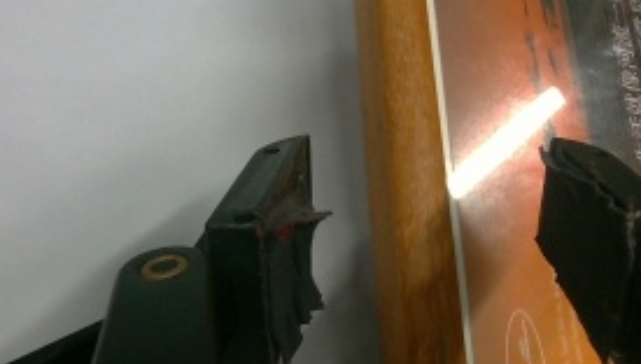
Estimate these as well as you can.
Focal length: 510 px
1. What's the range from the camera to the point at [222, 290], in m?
0.075 metres
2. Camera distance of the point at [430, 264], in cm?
10.5 centimetres
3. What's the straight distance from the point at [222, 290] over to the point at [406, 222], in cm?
4.5 centimetres
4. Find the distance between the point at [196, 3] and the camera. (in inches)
6.7 inches
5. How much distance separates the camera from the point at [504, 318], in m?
0.108 metres
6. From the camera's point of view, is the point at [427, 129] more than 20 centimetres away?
no
